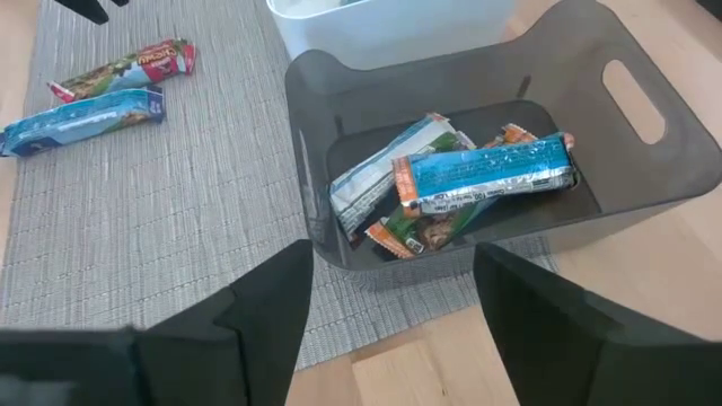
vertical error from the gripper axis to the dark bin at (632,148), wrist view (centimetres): up by 1.2
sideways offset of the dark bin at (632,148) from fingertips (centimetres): right by 14.9
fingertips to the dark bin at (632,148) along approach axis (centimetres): 11.4
